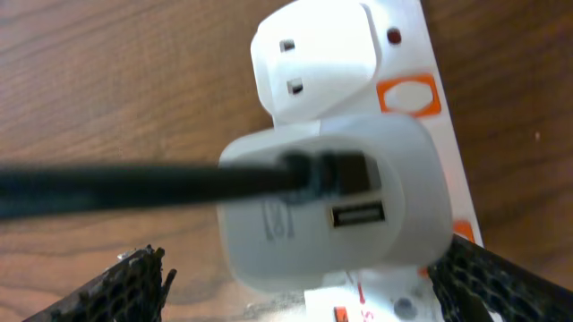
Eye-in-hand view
In the wrist camera image, does the gripper need to move up or down to point straight at the white adapter located at column 289, row 246?
Answer: Shift up, then it points at the white adapter located at column 289, row 246.
lateral offset of the white adapter located at column 289, row 246 from the gripper fingers? Measure in mm.
Answer: About 2 mm to the right.
